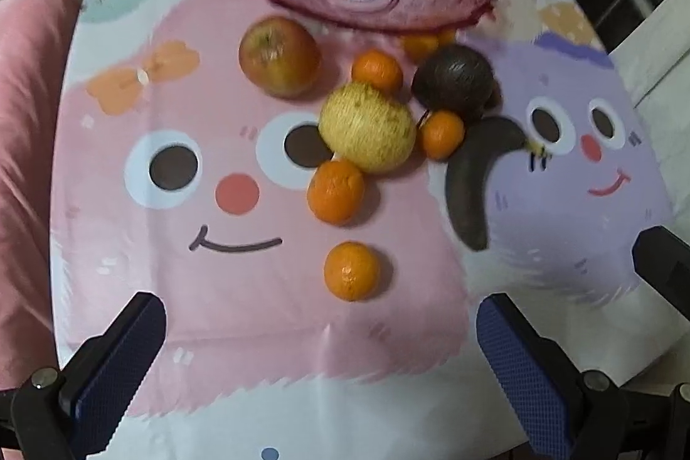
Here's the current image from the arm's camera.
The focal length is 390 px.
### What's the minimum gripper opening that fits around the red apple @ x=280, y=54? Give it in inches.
Best guess: 2.7 inches.

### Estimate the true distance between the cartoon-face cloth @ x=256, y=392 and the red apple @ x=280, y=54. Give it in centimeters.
approx 25.0 centimeters

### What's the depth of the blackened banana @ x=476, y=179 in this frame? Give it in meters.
Roughly 0.294 meters from the viewpoint.

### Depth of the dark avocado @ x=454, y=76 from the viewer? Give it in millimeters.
Looks like 269 millimeters.

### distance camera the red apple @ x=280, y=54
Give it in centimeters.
It's roughly 27.9 centimeters from the lens.

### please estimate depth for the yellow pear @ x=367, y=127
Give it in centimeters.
Estimated at 26.0 centimeters.

